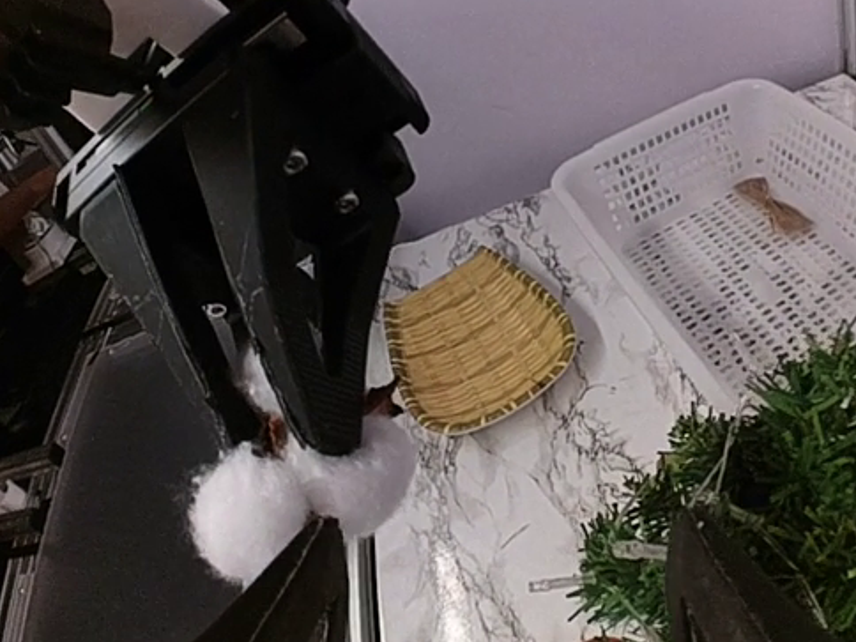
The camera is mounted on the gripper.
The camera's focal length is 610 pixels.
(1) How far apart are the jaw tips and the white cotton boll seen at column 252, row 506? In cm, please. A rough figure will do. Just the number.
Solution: 5
